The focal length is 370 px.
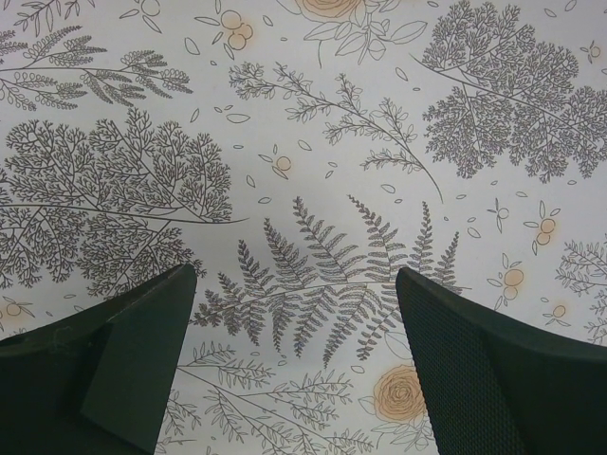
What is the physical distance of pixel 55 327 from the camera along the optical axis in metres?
0.086

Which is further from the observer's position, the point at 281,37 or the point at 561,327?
the point at 561,327

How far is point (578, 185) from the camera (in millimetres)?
218

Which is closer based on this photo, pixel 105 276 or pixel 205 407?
pixel 105 276

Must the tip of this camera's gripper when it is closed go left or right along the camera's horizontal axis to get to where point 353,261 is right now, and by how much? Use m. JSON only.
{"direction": "right", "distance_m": 0.033}

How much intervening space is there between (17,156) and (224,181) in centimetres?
9.8

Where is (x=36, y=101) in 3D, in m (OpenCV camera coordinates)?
(-0.121, -0.060, 0.171)

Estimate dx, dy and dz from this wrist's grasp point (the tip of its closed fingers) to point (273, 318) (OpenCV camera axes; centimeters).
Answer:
(-1.1, 3.1, 5.9)

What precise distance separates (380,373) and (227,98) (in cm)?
17.9

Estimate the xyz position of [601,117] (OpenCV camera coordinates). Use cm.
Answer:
(17.6, -6.6, 21.1)

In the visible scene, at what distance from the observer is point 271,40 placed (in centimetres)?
18.0

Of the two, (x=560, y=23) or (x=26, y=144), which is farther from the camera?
(x=560, y=23)

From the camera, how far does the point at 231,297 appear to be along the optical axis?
20.3cm

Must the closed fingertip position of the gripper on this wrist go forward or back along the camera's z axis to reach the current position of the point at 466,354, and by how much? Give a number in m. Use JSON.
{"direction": "back", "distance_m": 0.061}

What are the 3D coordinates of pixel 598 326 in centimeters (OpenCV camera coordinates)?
(19.9, 6.3, 24.1)

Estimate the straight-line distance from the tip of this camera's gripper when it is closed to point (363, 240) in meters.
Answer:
0.070

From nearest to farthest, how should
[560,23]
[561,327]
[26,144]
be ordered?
[26,144]
[560,23]
[561,327]

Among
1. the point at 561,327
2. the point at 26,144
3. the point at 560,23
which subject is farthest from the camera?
the point at 561,327

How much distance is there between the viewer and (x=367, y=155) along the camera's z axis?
19.7cm

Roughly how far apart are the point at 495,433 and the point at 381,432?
0.180m

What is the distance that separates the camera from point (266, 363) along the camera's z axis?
0.701 feet

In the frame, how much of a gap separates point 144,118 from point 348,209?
11.3cm

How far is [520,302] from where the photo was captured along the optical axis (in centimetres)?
22.9

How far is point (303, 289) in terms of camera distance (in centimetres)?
20.8

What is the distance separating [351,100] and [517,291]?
0.154 meters

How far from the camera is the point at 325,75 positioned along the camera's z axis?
0.186m

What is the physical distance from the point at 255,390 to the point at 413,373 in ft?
0.318
